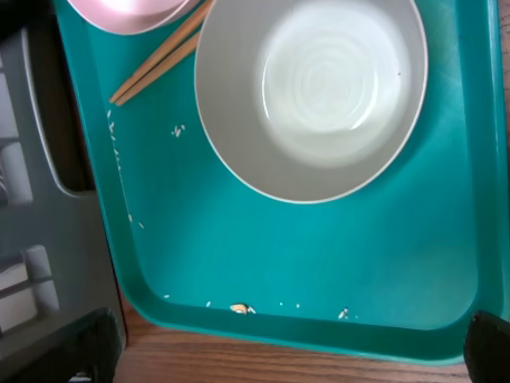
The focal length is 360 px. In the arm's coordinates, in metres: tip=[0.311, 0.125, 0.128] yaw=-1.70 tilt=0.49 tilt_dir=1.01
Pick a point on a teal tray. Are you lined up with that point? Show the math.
Teal tray: pixel (394, 252)
Spot straight below the gripper: (390, 210)
Error right in the image ≈ 0.004 m
Error up in the image ≈ -0.026 m
Image right, in the arm's axes = (cos(yaw), sin(yaw)) = (cos(-1.70), sin(-1.70)) = (-0.129, -0.992)
Image up, in the arm's axes = (-sin(yaw), cos(yaw)) = (0.992, -0.129)
Move = error right · image right + error up · image up = 0.004 · (-0.129, -0.992) + (-0.026) · (0.992, -0.129) = (-0.026, -0.001) m
Goal = tip + move = (0.311, 0.125) + (-0.026, -0.001) = (0.285, 0.124) m
Length of the move = √((-0.026)² + (-0.001)²) = 0.026 m
Lined up (within 0.02 m)? 0.026 ≥ 0.02, so no
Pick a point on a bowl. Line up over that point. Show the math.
Bowl: pixel (311, 67)
Spot straight below the gripper: (390, 210)
Error right in the image ≈ -0.051 m
Error up in the image ≈ 0.080 m
Image right, in the arm's axes = (cos(yaw), sin(yaw)) = (cos(-1.70), sin(-1.70)) = (-0.129, -0.992)
Image up, in the arm's axes = (-sin(yaw), cos(yaw)) = (0.992, -0.129)
Move = error right · image right + error up · image up = -0.051 · (-0.129, -0.992) + 0.080 · (0.992, -0.129) = (0.086, 0.040) m
Goal = tip + move = (0.311, 0.125) + (0.086, 0.040) = (0.397, 0.165) m
Length of the move = √(0.086² + 0.040²) = 0.095 m
Lined up before moving (within 0.02 m)? 0.095 ≥ 0.02, so no
